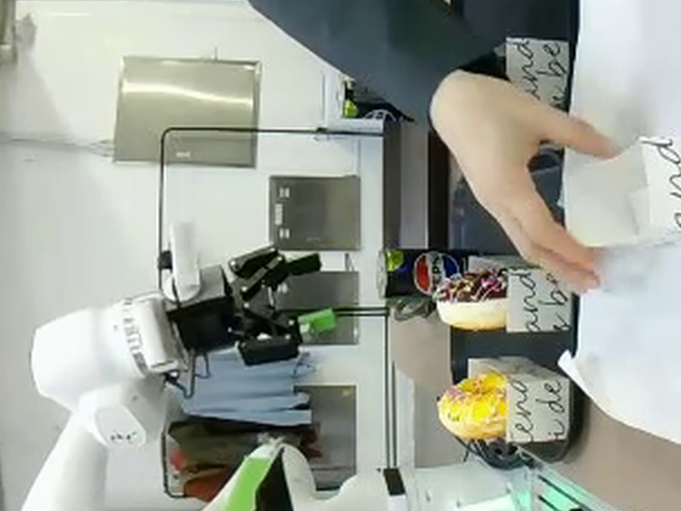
Q: In this picture, how far from the camera is the spot at (413, 75)?
A: 55.6 cm
Q: Which is farther away in this picture, the spot at (617, 409) or the spot at (482, 270)?
A: The spot at (482, 270)
Q: What's the length of the vector from the spot at (655, 330) to the spot at (413, 75)?
A: 24.1 cm
Q: Camera distance of the spot at (655, 330)?
A: 45.9 cm
Q: how far away is the spot at (482, 270) from the spot at (162, 45)
A: 389.2 cm
Q: Are the camera and the spot at (162, 45) separated by more than 900 cm?
A: No
Q: Measure the straight-line distance from the spot at (16, 256) to the spot at (39, 258).
A: 12.6 cm
